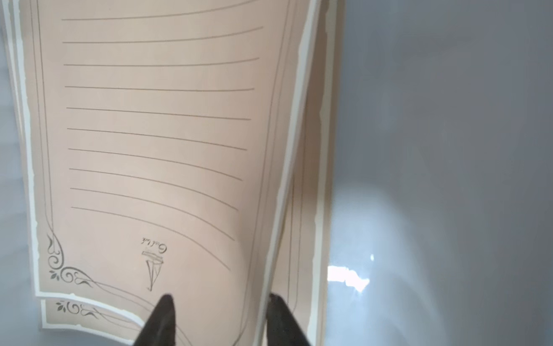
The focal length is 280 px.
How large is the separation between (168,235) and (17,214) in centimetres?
10.3

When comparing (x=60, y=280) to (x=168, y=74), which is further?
(x=60, y=280)

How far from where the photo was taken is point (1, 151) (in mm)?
141

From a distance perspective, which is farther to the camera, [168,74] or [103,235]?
[103,235]

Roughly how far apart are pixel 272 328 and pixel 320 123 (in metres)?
0.083

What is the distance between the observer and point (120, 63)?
13.7 centimetres

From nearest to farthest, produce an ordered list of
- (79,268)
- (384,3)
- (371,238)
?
1. (384,3)
2. (371,238)
3. (79,268)

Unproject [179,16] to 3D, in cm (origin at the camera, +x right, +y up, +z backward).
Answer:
(-4.8, 7.2, -12.7)

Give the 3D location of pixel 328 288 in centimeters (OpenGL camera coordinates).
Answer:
(2.3, -5.3, -15.4)

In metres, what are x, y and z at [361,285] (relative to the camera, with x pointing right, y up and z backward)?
(0.038, -0.049, -0.151)

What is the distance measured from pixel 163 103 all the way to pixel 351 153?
0.095 metres

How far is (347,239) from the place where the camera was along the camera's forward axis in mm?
148

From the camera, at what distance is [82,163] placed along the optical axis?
154 mm

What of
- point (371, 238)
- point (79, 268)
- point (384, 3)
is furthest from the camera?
point (79, 268)

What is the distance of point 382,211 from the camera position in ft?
0.467

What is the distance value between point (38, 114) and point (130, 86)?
7.0cm

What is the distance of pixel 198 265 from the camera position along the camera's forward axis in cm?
15.9

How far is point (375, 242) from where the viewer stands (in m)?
0.145

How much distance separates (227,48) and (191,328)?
0.143 meters

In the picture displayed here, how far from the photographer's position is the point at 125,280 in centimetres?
16.9

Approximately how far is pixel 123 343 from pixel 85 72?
0.543ft

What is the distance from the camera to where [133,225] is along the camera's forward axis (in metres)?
0.160
